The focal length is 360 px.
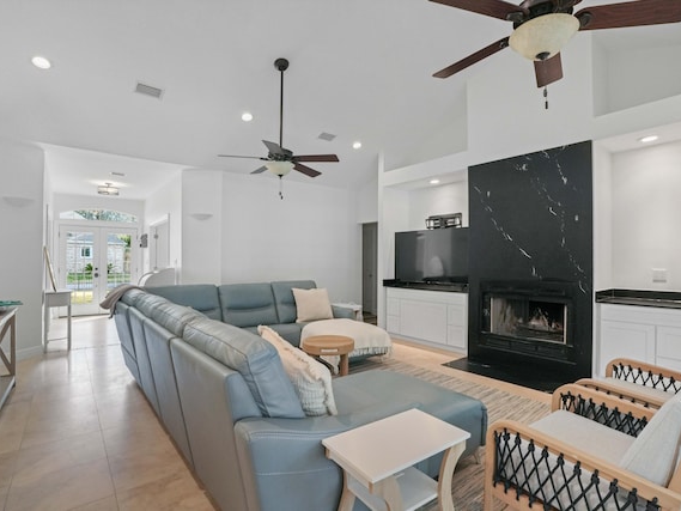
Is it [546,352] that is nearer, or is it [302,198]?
[546,352]

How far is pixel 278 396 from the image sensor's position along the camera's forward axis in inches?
58.3

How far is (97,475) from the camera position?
7.29ft

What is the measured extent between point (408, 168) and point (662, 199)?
10.2 feet

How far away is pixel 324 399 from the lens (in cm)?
165

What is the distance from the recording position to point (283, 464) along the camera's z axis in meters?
1.34

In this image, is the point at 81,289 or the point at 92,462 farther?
the point at 81,289

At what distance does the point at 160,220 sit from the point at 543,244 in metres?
6.54

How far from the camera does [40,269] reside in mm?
4769

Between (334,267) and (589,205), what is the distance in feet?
15.4

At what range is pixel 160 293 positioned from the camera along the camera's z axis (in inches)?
173

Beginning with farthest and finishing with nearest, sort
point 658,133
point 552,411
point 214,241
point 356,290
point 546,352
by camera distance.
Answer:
point 356,290, point 214,241, point 546,352, point 658,133, point 552,411

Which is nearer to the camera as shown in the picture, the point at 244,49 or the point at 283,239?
the point at 244,49

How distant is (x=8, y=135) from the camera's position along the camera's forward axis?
14.4 ft

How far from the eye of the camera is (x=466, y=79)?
4.82m

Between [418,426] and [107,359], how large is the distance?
15.5 ft

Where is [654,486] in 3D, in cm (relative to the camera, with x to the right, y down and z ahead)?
(104, 77, 116)

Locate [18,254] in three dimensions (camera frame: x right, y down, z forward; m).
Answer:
(-4.07, -0.02, 4.60)

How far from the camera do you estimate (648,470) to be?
4.00 ft

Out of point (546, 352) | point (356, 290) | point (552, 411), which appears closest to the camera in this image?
point (552, 411)

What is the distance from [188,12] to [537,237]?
4294 millimetres

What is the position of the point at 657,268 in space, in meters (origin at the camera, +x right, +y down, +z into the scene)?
(3.36, 0.14, 3.71)

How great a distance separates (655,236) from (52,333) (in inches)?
339
